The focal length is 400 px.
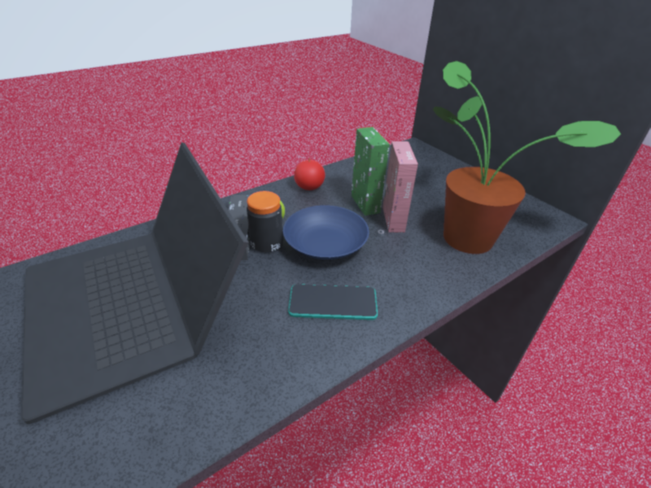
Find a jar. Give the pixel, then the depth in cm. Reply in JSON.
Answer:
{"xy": [264, 221], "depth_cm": 75.8}

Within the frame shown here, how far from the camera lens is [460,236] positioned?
803 millimetres

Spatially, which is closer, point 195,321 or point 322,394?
point 322,394

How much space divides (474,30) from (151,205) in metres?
1.90

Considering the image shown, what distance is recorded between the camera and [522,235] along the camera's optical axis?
87.8 centimetres

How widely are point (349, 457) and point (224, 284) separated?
934mm

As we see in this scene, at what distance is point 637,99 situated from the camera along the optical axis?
2.501ft

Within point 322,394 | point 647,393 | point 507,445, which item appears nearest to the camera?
point 322,394

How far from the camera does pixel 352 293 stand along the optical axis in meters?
0.72

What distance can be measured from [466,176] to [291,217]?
14.44 inches

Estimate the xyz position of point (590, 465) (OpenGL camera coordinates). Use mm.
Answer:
(816, -683, -1238)

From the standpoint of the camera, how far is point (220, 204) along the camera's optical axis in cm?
59.6

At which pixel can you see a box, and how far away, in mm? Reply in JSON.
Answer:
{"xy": [399, 186], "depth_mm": 802}

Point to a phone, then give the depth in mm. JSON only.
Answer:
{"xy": [333, 302], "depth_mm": 700}

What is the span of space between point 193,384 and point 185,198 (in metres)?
0.31

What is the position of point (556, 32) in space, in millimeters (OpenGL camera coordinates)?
(480, 441, -835)

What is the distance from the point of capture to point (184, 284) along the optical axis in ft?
2.18

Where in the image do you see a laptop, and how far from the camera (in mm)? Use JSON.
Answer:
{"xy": [129, 300], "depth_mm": 685}

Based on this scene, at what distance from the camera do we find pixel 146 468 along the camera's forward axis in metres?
0.49

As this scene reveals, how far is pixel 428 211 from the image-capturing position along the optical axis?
37.15 inches

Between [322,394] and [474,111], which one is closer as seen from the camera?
[322,394]
